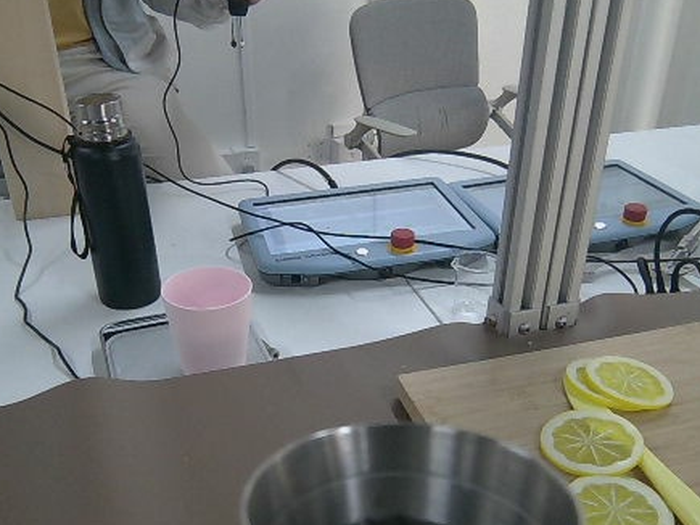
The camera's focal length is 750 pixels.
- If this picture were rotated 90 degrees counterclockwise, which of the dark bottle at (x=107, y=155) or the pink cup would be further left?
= the dark bottle
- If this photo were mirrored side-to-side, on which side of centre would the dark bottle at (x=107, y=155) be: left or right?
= right
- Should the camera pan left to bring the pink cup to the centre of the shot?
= yes
